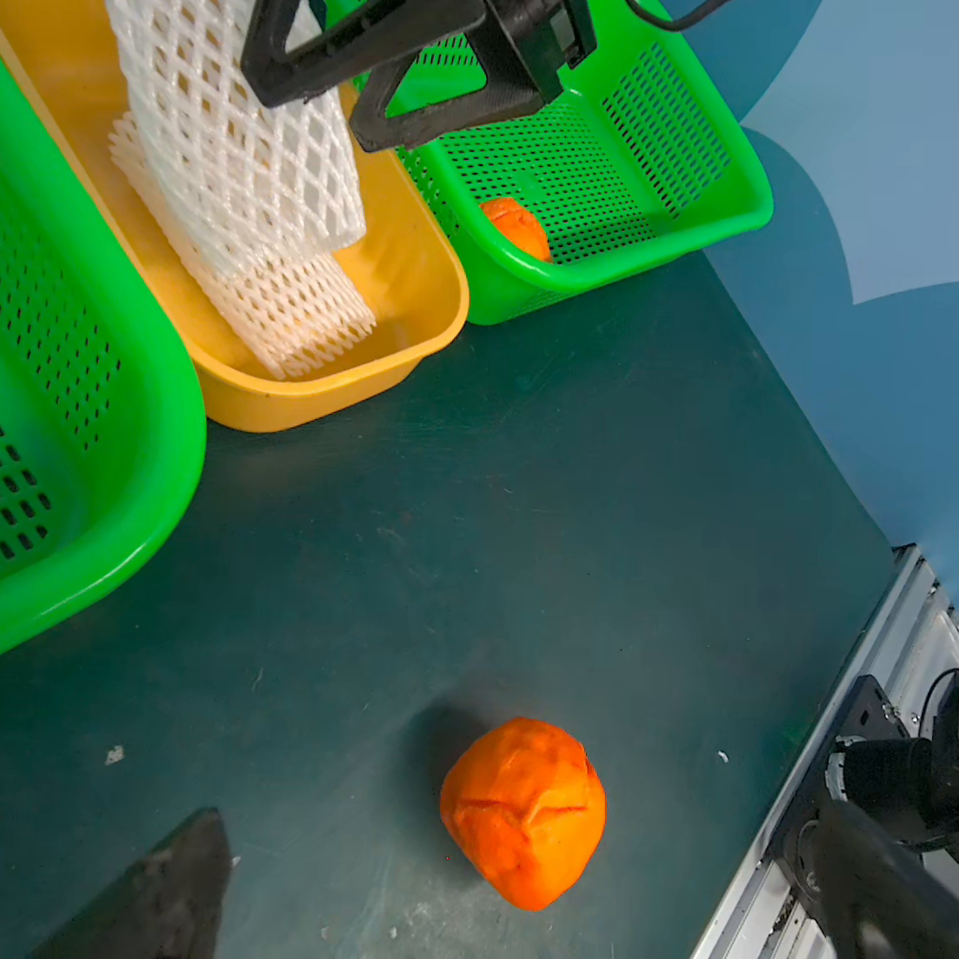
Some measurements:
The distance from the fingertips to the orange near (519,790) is 18 centimetres.
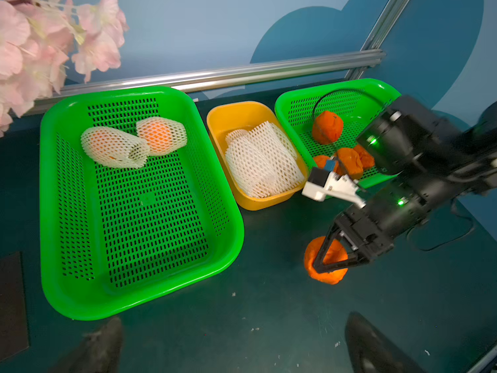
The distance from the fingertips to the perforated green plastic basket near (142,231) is 35 centimetres.
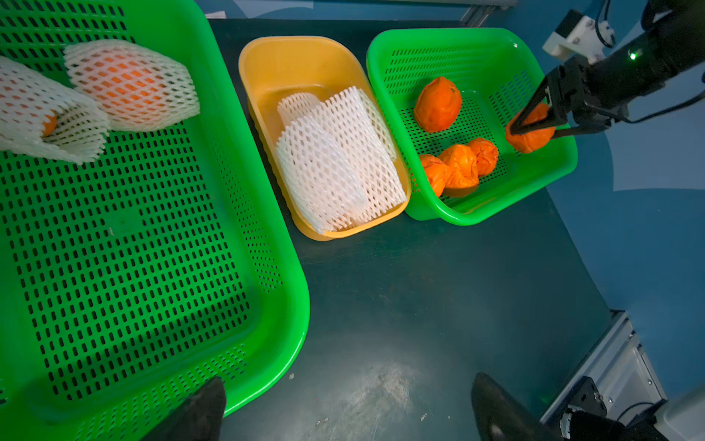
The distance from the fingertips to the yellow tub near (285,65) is 36 centimetres.
